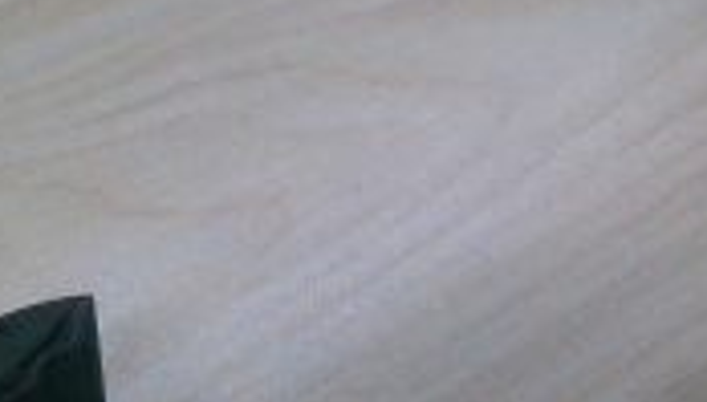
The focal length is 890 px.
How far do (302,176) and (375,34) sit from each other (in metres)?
0.029

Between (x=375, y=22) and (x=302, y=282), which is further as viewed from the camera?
(x=375, y=22)

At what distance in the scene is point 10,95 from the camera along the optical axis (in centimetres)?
13.5

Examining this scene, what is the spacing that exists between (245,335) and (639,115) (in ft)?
0.218

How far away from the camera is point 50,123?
132 millimetres

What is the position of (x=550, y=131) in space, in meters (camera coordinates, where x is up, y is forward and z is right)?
(0.010, 0.130, 0.029)

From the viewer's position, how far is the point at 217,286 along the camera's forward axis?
0.382ft

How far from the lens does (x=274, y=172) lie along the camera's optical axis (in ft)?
0.416

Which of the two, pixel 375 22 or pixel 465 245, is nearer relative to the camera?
pixel 465 245

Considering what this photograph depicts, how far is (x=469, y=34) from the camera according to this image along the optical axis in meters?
0.142

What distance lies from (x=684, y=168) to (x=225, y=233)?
0.215 ft

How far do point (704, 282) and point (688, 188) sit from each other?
0.015 metres

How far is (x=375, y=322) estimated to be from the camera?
11.3cm

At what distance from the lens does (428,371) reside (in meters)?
0.109

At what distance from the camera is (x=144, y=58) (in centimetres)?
13.9

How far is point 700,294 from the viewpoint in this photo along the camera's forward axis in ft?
0.377

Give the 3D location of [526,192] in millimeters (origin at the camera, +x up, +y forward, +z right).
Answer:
(1, 124, 24)

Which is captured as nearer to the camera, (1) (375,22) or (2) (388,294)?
(2) (388,294)

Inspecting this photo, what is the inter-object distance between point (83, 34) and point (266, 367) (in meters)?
0.065

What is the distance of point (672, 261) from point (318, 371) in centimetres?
5.0

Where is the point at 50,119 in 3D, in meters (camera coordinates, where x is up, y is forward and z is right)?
(0.012, 0.133, -0.044)
